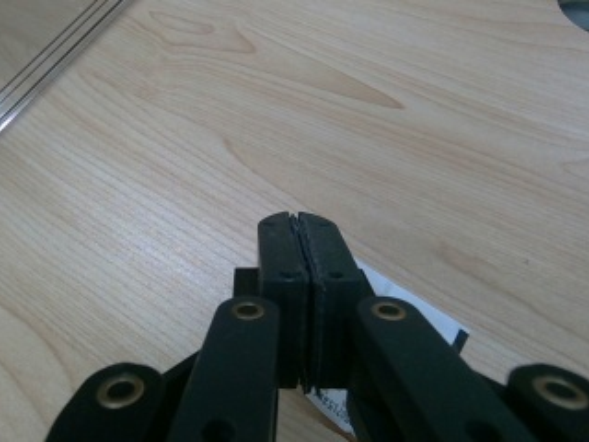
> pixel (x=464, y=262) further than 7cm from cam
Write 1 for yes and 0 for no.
1
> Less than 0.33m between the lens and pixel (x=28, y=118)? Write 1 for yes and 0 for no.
1
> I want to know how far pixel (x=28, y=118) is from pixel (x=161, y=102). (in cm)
5.9cm.
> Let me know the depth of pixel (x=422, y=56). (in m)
0.183m.
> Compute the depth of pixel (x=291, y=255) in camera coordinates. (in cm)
9.0cm.
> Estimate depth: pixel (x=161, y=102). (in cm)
17.0cm.
